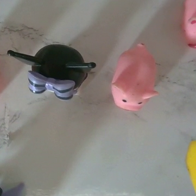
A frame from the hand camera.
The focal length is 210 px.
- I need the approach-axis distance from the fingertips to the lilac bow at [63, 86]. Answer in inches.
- 1.6 inches
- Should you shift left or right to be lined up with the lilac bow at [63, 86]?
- left
